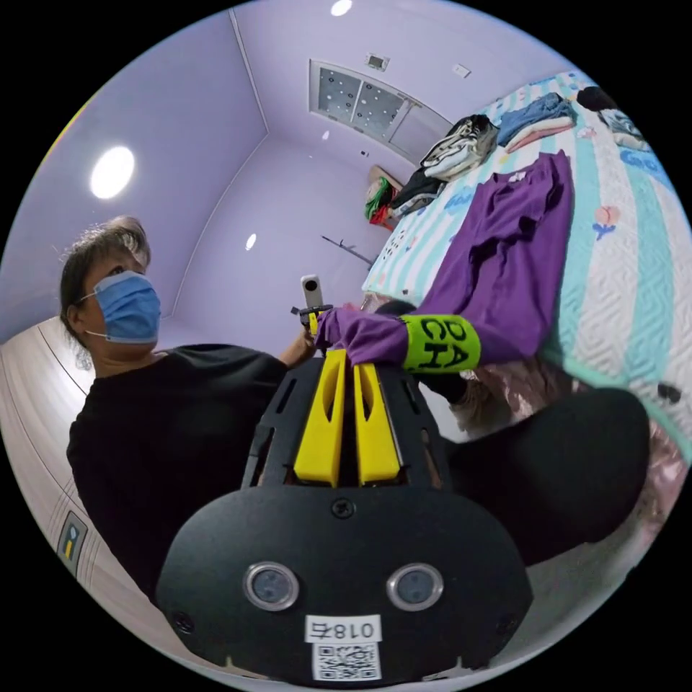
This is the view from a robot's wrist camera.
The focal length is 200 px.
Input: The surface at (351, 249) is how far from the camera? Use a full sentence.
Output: Seen from the camera, the surface at (351, 249) lies at a depth of 269.9 cm.
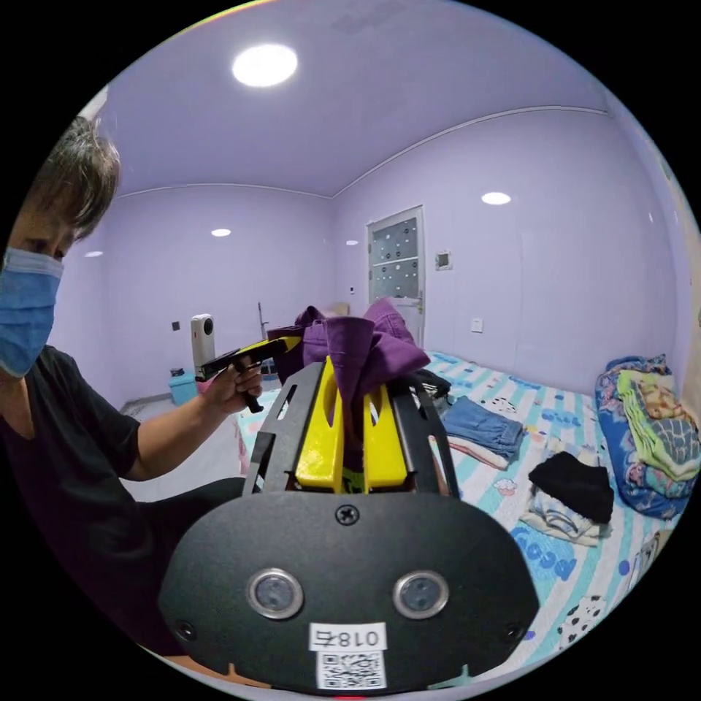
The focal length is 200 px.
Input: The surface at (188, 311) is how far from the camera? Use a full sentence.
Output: Seen from the camera, the surface at (188, 311) lies at a depth of 207.0 cm.
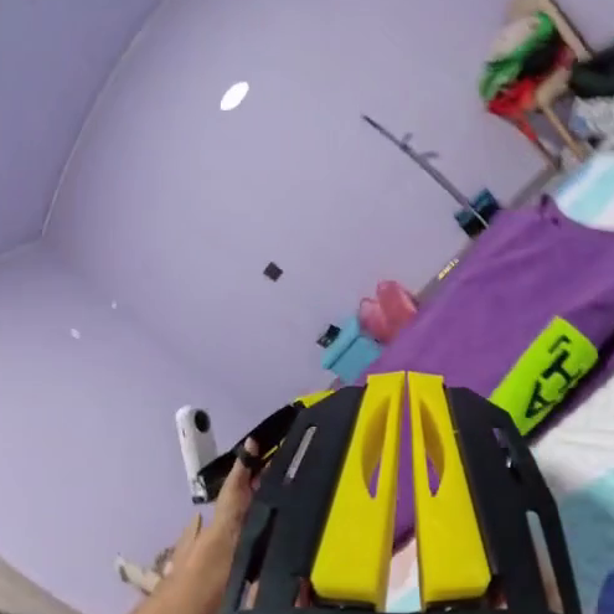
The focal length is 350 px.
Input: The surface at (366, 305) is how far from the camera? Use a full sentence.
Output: Seen from the camera, the surface at (366, 305) lies at a depth of 226.7 cm.
